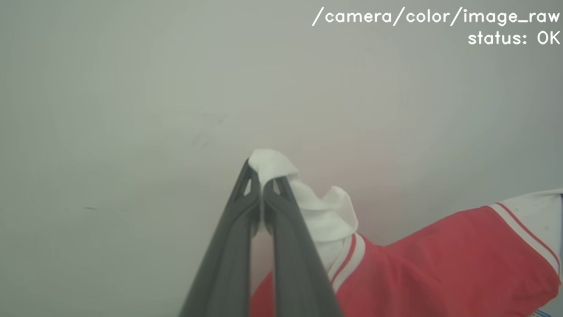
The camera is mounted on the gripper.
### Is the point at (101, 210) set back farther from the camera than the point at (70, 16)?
yes

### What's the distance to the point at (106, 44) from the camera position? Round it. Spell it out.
twenty centimetres

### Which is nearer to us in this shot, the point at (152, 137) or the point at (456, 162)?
the point at (152, 137)

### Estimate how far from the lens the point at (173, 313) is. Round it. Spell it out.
thirty-seven centimetres

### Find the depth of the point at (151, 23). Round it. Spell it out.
twenty-one centimetres

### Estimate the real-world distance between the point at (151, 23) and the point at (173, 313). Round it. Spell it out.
forty centimetres

